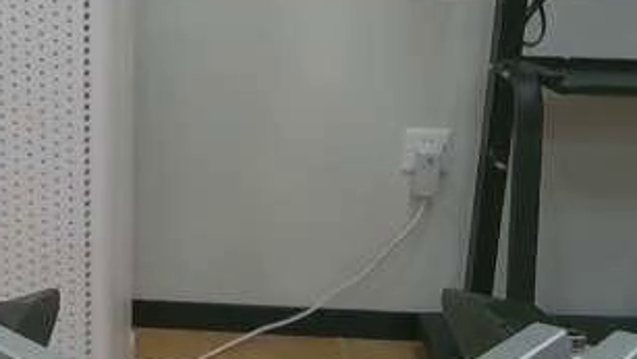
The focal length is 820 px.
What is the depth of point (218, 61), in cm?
151.5
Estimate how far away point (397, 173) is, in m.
1.551
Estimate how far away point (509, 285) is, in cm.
127.2
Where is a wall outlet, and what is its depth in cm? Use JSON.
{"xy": [426, 146], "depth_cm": 152.3}
